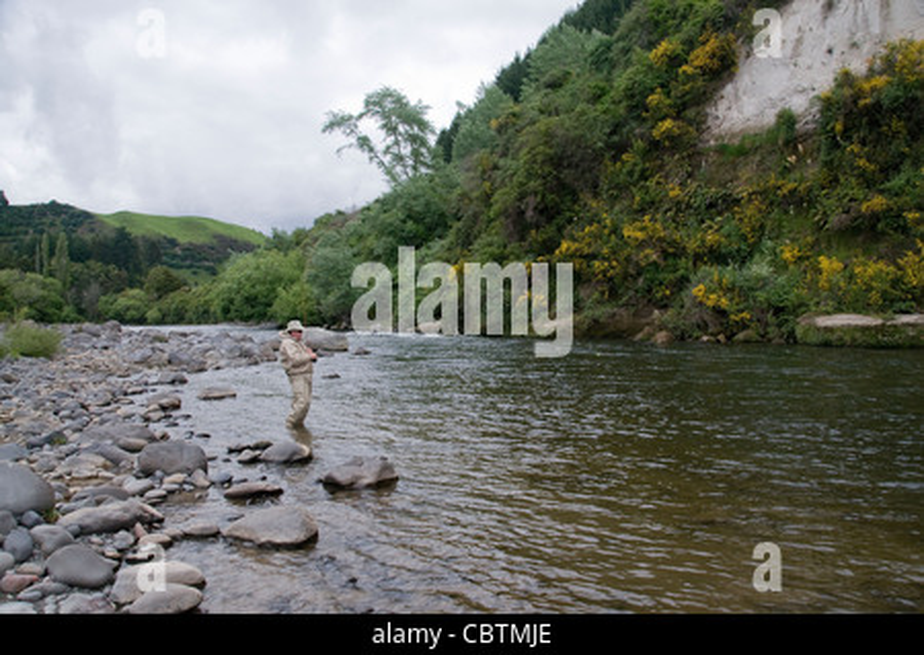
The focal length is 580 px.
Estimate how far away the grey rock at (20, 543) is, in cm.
527.3
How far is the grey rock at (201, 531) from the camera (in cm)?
594.5
